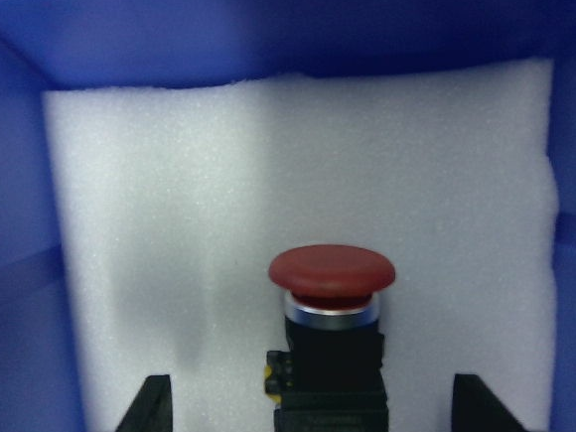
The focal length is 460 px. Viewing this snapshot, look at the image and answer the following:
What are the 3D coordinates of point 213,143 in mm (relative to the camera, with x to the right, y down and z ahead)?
(-26, -25, 157)

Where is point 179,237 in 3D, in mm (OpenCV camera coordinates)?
(-38, 8, 160)

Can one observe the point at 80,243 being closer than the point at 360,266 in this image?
No

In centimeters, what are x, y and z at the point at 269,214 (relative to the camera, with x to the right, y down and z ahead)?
(-0.6, -0.1, 16.0)

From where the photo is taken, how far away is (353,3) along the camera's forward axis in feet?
0.422

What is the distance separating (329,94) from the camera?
6.13 inches

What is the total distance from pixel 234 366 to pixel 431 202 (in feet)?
0.300

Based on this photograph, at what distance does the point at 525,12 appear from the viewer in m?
0.136

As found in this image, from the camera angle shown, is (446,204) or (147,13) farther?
(446,204)

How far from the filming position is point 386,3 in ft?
0.425

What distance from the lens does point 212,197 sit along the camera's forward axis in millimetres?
159

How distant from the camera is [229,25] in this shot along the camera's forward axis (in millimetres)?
133

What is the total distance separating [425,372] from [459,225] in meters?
0.056

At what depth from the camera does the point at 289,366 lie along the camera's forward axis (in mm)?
146

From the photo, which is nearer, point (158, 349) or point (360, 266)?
point (360, 266)

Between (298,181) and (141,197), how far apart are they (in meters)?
0.054

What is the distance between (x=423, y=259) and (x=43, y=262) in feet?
0.421

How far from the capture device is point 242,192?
0.521 feet

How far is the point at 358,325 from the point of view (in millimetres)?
133
